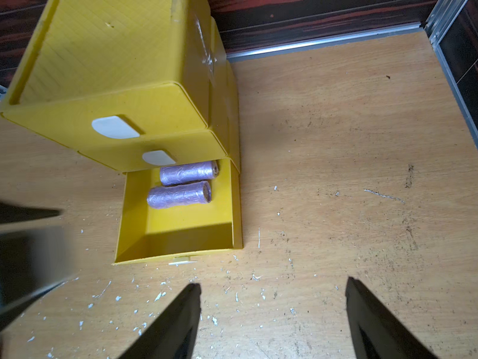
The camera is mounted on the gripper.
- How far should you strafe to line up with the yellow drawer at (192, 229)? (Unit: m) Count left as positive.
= +0.142
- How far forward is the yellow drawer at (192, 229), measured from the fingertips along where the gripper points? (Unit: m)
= 0.223
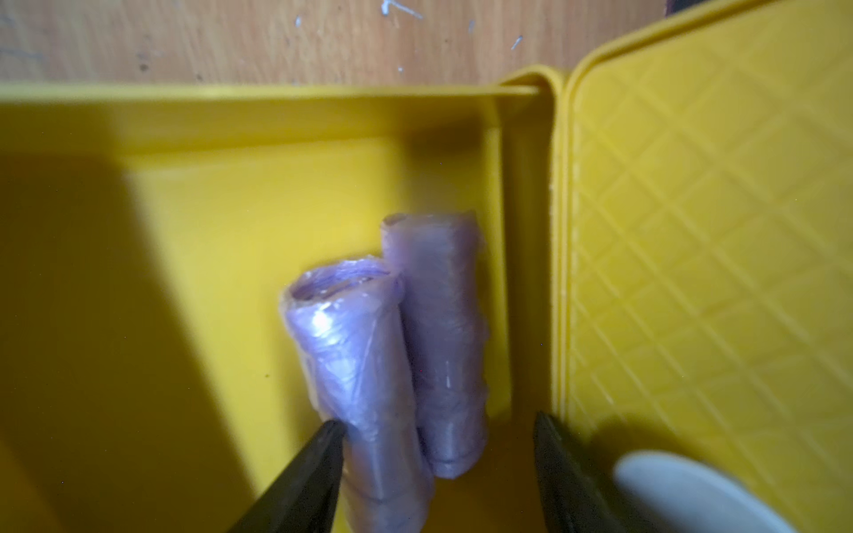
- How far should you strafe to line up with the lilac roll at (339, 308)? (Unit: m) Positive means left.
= +0.027
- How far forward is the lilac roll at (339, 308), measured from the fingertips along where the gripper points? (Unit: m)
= 0.008
